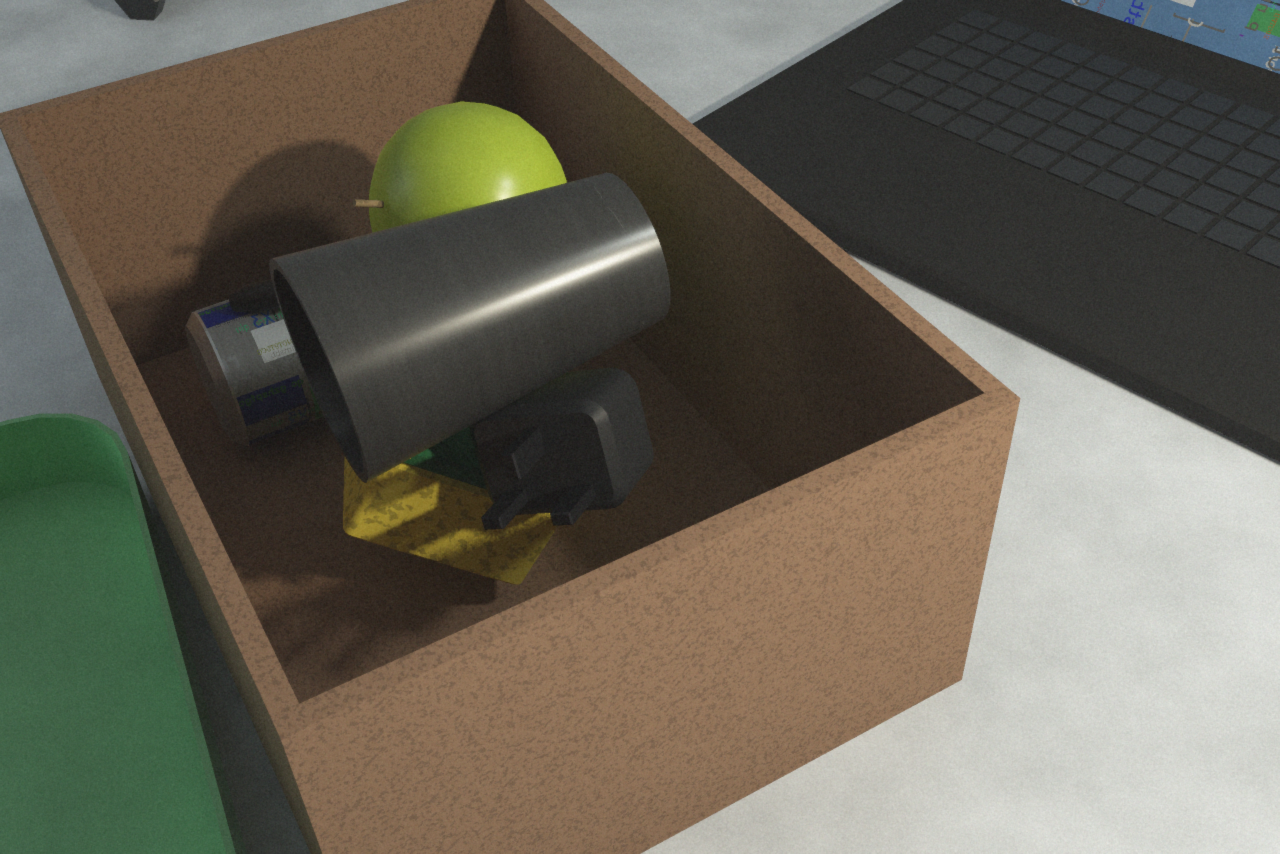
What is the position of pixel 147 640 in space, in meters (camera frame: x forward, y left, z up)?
(0.457, 0.163, -0.071)

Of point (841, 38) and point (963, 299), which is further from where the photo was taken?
point (841, 38)

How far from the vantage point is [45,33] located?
0.79 meters

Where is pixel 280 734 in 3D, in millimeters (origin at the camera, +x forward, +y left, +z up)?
(289, 75, -64)

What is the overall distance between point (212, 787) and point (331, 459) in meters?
0.17

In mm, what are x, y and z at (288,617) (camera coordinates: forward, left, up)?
(463, 118, -64)

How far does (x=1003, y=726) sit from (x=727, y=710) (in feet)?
0.34

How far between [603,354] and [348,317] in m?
0.21

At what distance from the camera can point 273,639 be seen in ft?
1.50

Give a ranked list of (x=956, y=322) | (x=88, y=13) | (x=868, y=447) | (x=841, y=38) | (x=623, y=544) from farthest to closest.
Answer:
(x=88, y=13) > (x=841, y=38) > (x=956, y=322) > (x=623, y=544) > (x=868, y=447)

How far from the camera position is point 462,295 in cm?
36.4

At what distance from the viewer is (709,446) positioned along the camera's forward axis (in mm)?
516

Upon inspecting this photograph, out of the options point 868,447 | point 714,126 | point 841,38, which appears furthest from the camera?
point 841,38

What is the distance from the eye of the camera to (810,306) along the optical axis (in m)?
0.42

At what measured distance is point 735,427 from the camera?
0.51m

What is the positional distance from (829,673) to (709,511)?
111mm

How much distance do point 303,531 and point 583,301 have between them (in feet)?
0.56

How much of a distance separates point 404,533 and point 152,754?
10.2cm

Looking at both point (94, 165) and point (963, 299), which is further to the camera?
point (963, 299)

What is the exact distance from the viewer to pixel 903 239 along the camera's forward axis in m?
0.59

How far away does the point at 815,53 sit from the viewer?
0.71 meters

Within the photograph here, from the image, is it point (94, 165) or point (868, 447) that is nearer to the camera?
point (868, 447)

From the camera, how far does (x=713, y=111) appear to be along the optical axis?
0.68 meters
